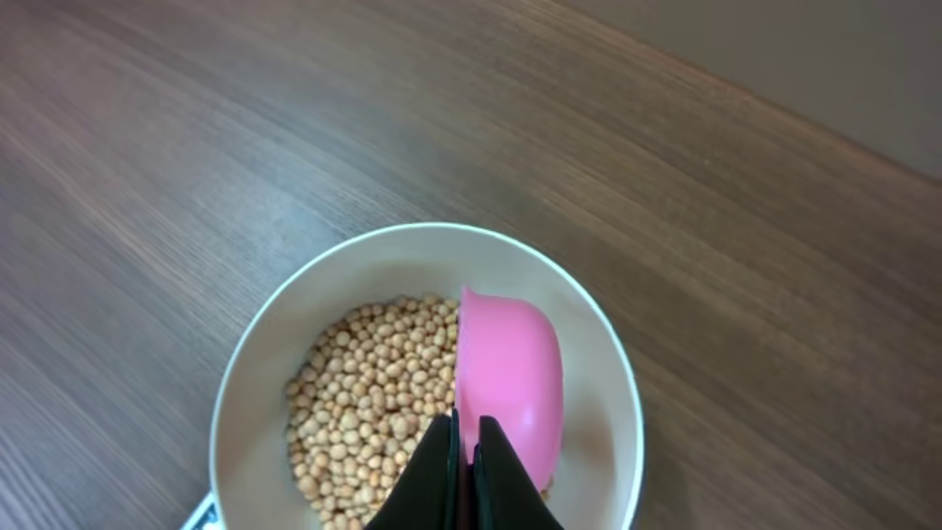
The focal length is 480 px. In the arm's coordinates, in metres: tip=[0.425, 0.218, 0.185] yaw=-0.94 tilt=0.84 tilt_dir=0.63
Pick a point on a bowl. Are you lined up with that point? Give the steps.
Bowl: pixel (242, 374)
Going straight down, the gripper lands at: (464, 460)
Offset right in the image ≈ -0.094 m
Offset up in the image ≈ 0.030 m
Image right, in the arm's axes = (cos(yaw), sin(yaw)) = (cos(-0.94), sin(-0.94)) = (0.590, -0.808)
Image up, in the arm's axes = (-sin(yaw), cos(yaw)) = (0.808, 0.590)
Move = offset right × image right + offset up × image up = -0.094 × (0.590, -0.808) + 0.030 × (0.808, 0.590) = (-0.031, 0.094) m
Target = tip + move = (0.425, 0.218) + (-0.031, 0.094) = (0.394, 0.312) m
Distance to move = √((-0.031)² + 0.094²) = 0.099 m
Lined up (within 0.02 m)? 0.099 ≥ 0.02, so no
